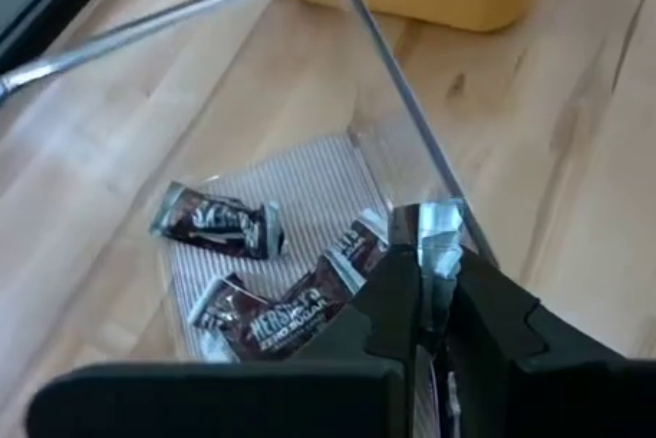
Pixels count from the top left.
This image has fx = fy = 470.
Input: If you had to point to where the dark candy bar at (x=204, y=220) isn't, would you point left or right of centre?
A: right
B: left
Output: A
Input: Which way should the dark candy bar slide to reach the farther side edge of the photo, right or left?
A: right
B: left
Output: A
